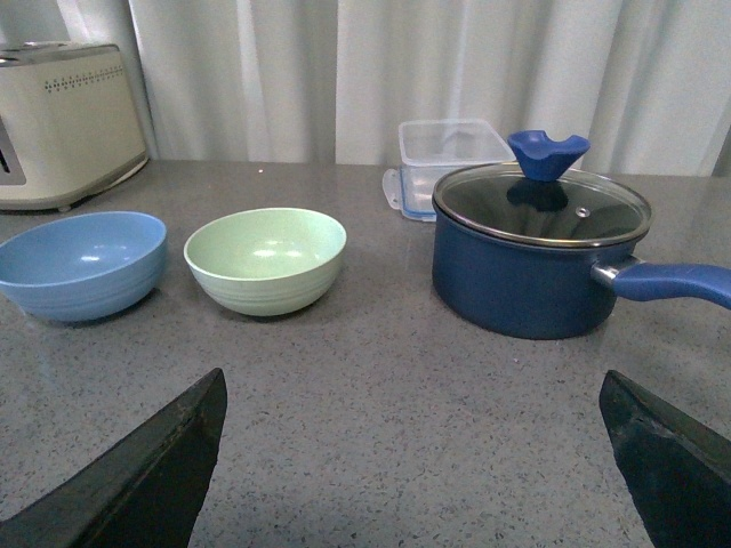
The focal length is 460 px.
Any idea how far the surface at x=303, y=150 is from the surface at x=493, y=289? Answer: 0.499 metres.
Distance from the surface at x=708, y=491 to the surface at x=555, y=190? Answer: 0.331 metres.
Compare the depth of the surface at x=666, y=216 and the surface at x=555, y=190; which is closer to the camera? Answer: The surface at x=555, y=190.
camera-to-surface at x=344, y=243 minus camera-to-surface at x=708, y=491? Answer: 0.297 metres.
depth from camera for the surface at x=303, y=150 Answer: 0.741 metres.
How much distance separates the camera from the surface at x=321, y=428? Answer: 0.278 metres.
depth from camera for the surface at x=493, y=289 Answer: 0.338 metres.
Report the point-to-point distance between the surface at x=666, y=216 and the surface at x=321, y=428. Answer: 0.525 metres.
